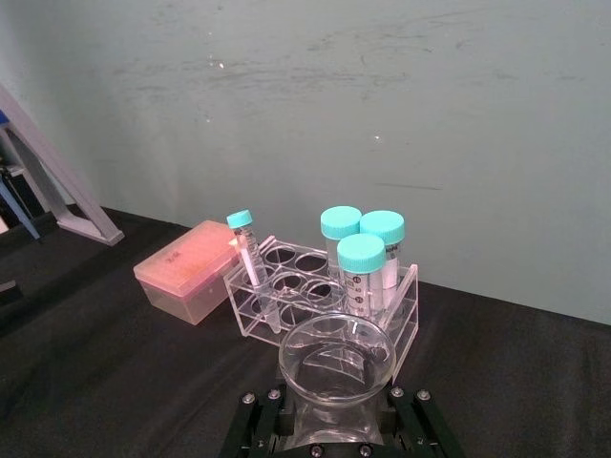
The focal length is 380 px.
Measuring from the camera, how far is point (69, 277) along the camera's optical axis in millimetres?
528

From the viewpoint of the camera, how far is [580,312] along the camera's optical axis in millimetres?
634

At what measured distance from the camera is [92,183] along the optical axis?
133.7cm

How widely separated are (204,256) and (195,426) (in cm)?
17.5

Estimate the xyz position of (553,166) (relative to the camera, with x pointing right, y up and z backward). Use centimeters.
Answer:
(36.1, 9.2, -54.2)

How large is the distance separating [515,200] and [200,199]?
30.19 inches

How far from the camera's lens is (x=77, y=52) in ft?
3.217

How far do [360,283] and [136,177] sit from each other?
1.071 metres

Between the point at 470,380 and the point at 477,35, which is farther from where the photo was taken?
the point at 477,35

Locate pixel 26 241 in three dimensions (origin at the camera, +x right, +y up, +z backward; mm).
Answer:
(-475, -21, -635)

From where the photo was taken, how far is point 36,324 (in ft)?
1.478

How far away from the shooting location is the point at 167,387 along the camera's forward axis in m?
0.344

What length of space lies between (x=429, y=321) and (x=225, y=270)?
8.67 inches

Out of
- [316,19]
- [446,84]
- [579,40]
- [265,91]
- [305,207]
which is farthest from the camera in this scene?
[305,207]

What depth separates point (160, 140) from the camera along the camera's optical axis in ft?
3.264

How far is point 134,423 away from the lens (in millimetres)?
321

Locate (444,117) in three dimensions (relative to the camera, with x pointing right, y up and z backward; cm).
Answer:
(21.9, 17.5, -58.7)

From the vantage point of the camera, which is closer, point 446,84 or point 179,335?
point 179,335

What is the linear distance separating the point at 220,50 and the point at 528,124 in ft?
1.866

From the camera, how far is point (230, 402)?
0.324m

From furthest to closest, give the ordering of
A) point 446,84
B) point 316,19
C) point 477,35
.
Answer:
point 316,19, point 446,84, point 477,35

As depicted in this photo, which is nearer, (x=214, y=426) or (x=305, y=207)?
(x=214, y=426)

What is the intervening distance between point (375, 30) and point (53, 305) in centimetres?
59.7
